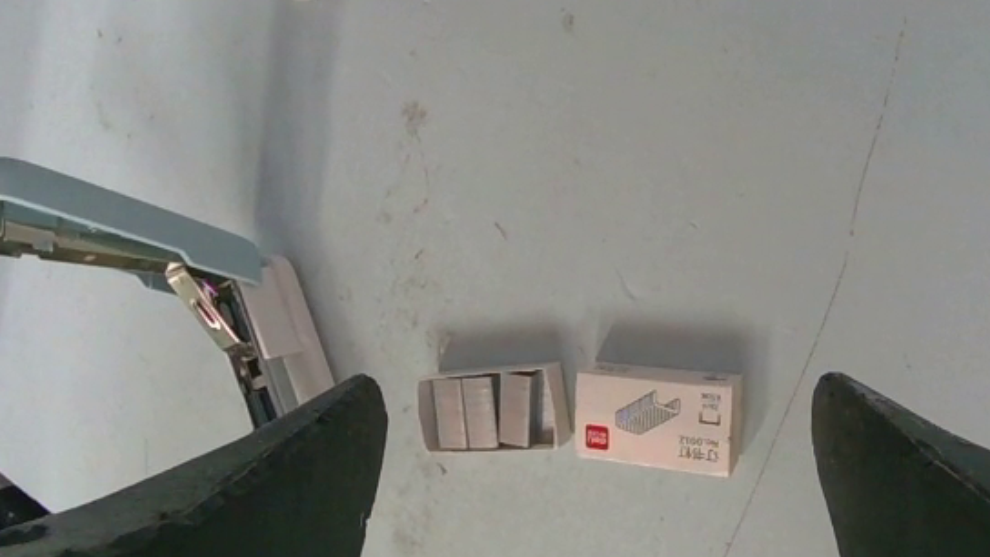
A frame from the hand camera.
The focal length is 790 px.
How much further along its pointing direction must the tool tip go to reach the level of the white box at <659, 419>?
2.0 inches.
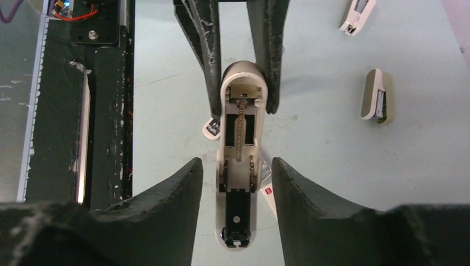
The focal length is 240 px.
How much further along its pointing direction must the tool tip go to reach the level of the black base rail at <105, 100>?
7.5 inches.
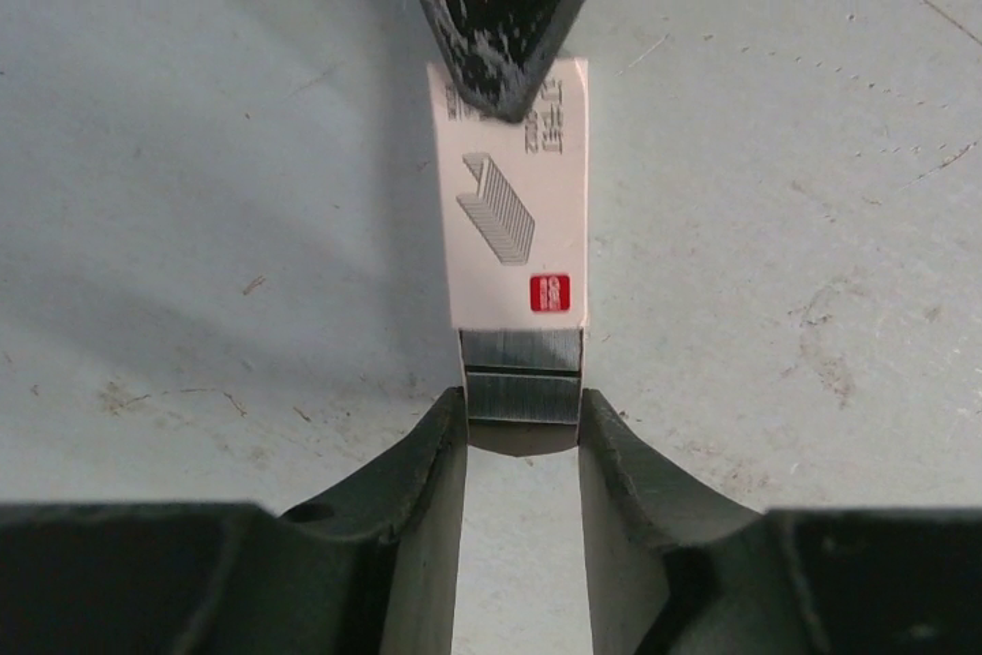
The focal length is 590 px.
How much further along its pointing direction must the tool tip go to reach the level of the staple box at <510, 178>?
0.6 inches.
